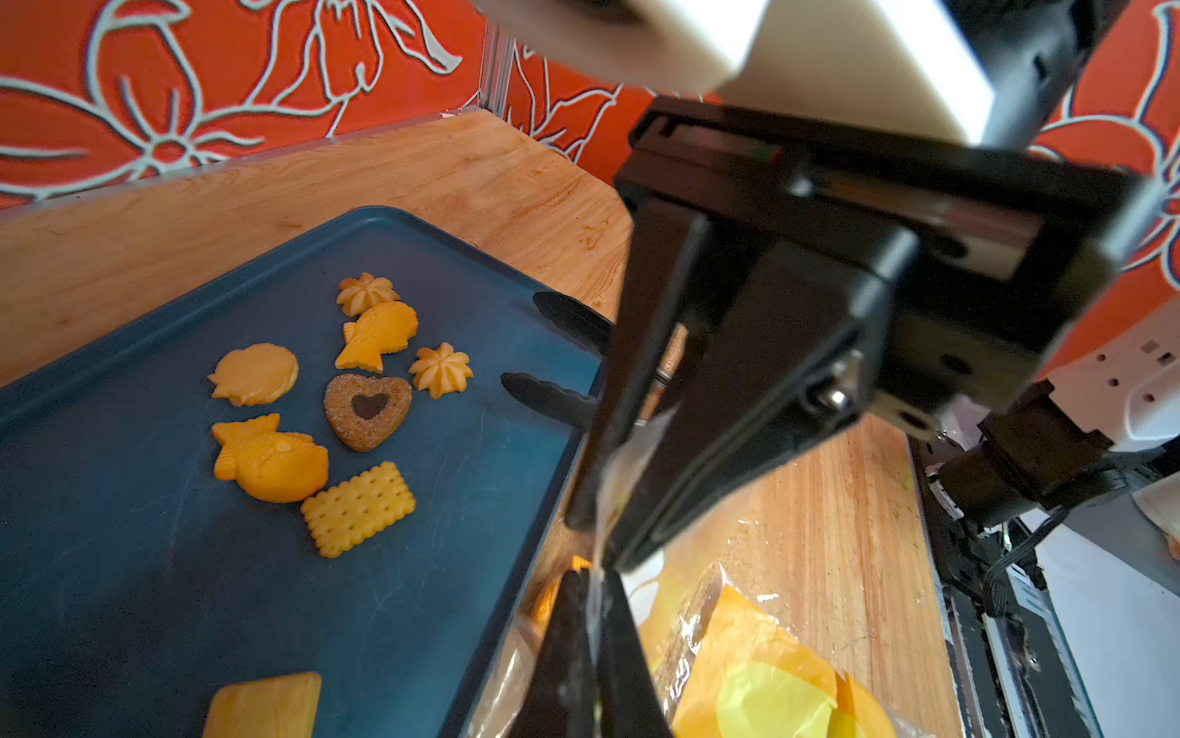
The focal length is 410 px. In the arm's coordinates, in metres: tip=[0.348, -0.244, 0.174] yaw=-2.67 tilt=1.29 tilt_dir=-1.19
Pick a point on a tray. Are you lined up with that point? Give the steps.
Tray: at (128, 544)
Going straight down, the gripper lands at: (498, 708)
Error right in the picture ≈ -0.176 m
Error up in the picture ≈ 0.046 m
Picture right, in the arm's axes = (cos(yaw), sin(yaw)) = (cos(-2.67), sin(-2.67)) = (-0.891, -0.454)
Picture up, in the arm's axes = (-sin(yaw), cos(yaw)) = (0.454, -0.891)
Move = error right × picture right + error up × picture up = -0.176 × (-0.891, -0.454) + 0.046 × (0.454, -0.891) = (0.178, 0.039) m
Target = tip + move = (0.348, -0.244) + (0.178, 0.039) = (0.526, -0.205) m
Length of the move = √(0.178² + 0.039²) = 0.182 m
Lined up (within 0.02 m)? 0.182 ≥ 0.02, so no
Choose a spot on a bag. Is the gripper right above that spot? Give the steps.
Bag: at (734, 638)
Going straight down, the gripper lands at: (498, 708)
Error right in the picture ≈ 0.138 m
Error up in the picture ≈ 0.037 m
Picture right, in the arm's axes = (cos(yaw), sin(yaw)) = (cos(-2.67), sin(-2.67)) = (-0.891, -0.454)
Picture up, in the arm's axes = (-sin(yaw), cos(yaw)) = (0.454, -0.891)
Move = error right × picture right + error up × picture up = 0.138 × (-0.891, -0.454) + 0.037 × (0.454, -0.891) = (-0.106, -0.096) m
Target = tip + move = (0.348, -0.244) + (-0.106, -0.096) = (0.242, -0.340) m
Length of the move = √((-0.106)² + (-0.096)²) = 0.143 m
Lined up (within 0.02 m)? 0.143 ≥ 0.02, so no
